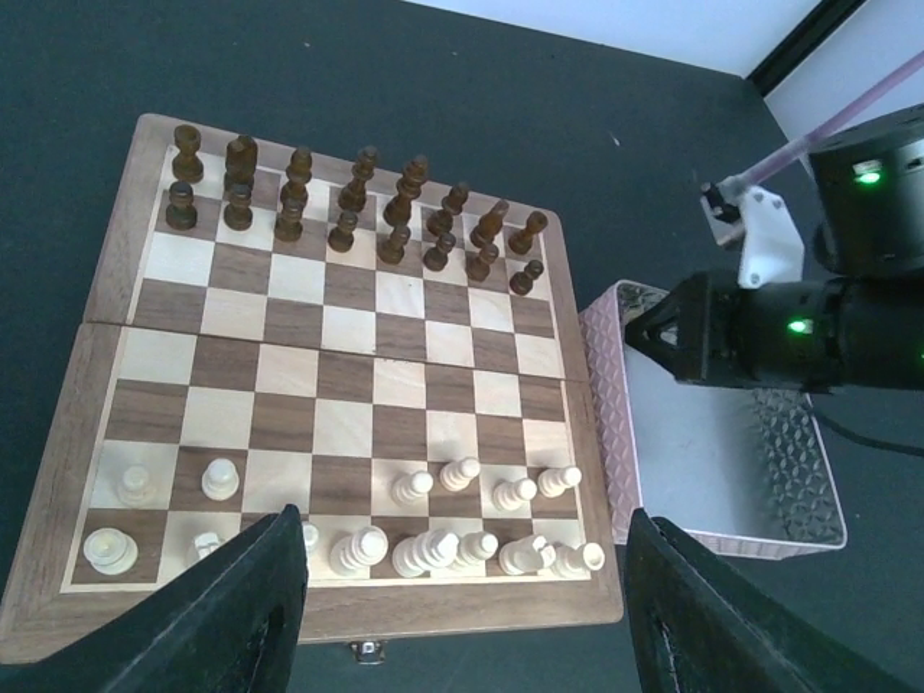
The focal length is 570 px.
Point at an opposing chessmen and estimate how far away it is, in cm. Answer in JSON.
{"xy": [524, 280], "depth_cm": 37.5}
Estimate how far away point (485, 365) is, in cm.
34.6
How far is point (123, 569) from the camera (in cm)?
22.8
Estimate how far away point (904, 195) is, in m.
0.225
